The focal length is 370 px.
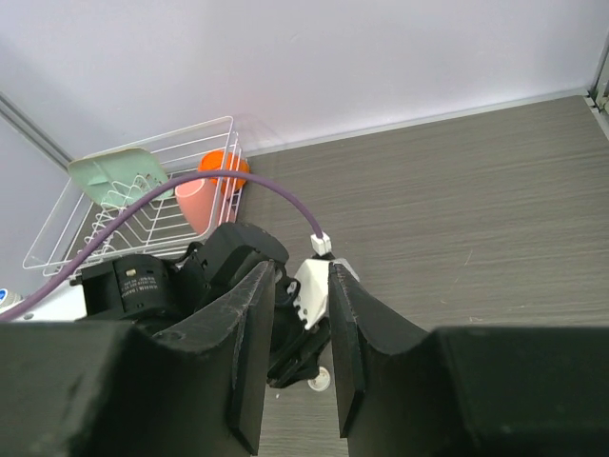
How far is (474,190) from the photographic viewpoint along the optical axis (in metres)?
0.608

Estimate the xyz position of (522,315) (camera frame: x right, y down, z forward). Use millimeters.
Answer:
(280, 113, 477)

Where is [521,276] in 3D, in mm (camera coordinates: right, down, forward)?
(295, 66, 505)

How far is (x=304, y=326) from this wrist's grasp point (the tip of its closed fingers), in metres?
0.251

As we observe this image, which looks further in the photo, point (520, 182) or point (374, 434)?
point (520, 182)

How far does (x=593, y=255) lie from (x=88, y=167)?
3.028ft

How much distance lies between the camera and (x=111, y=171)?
0.802 meters

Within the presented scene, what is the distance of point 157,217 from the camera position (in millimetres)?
803

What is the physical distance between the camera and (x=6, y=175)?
826 mm

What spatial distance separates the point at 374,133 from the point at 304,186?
0.600 feet

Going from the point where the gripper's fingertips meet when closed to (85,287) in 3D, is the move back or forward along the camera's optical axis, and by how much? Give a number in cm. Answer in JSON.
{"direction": "forward", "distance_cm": 13.9}

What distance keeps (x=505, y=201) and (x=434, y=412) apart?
24.47 inches

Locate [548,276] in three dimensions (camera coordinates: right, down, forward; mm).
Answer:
(325, 65, 494)

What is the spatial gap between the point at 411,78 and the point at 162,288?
603 millimetres

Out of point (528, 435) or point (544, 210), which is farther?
point (544, 210)

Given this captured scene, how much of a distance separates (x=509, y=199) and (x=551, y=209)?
58 mm

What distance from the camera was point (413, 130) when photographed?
0.736 meters

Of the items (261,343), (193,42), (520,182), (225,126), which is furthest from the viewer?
(225,126)

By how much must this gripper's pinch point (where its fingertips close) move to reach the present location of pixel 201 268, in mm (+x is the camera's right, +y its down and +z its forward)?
(-88, 18, 175)

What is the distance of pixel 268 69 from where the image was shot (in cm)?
71.1

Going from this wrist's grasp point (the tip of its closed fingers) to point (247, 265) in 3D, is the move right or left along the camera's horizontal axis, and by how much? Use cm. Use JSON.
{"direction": "left", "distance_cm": 4.7}

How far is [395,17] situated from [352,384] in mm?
675

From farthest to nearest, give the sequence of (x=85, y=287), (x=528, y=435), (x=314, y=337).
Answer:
1. (x=314, y=337)
2. (x=85, y=287)
3. (x=528, y=435)

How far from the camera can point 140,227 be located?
0.805m

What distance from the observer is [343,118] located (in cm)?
78.4

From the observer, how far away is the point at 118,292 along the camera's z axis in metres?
0.288

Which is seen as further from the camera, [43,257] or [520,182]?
[43,257]
